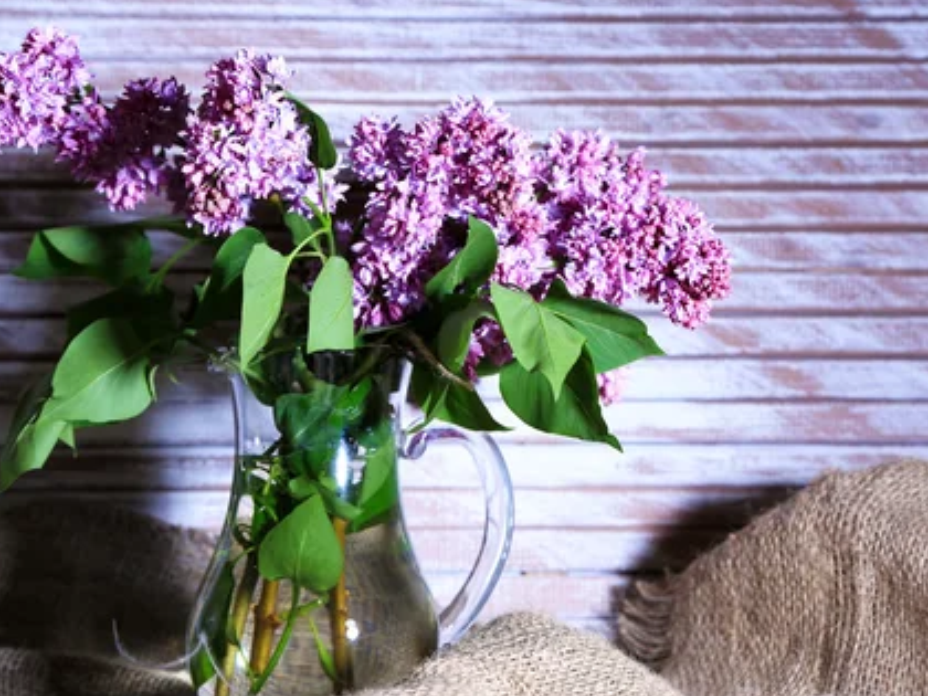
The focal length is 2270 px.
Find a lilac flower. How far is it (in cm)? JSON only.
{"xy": [440, 204], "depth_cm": 125.8}
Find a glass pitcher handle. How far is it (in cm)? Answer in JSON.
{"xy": [491, 524], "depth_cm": 136.3}
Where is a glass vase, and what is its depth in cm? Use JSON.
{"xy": [321, 529], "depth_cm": 125.7}
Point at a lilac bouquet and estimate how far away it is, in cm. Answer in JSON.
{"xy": [334, 261], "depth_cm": 122.8}
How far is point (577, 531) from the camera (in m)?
1.604
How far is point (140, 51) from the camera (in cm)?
158.2
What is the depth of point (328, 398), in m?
1.292
